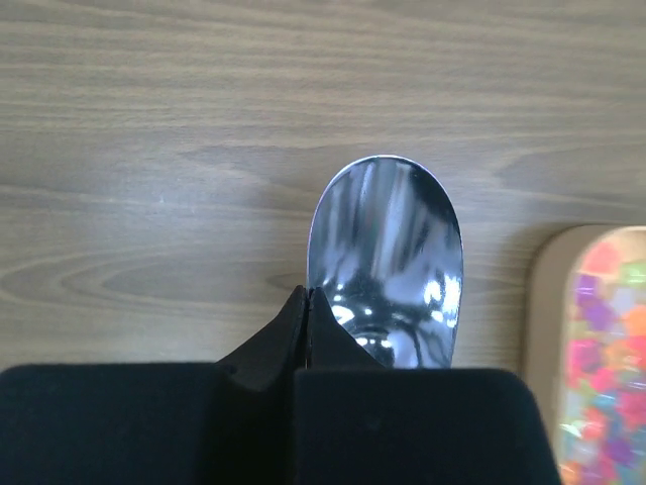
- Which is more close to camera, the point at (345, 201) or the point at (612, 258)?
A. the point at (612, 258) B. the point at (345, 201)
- B
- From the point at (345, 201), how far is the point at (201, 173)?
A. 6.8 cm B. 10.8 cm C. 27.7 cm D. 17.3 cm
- B
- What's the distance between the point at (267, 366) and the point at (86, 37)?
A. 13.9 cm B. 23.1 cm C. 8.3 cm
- B
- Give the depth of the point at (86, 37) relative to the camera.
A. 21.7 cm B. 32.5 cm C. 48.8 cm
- A
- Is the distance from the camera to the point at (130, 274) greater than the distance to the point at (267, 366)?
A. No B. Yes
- B
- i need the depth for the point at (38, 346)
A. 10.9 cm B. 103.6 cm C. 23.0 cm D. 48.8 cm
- C
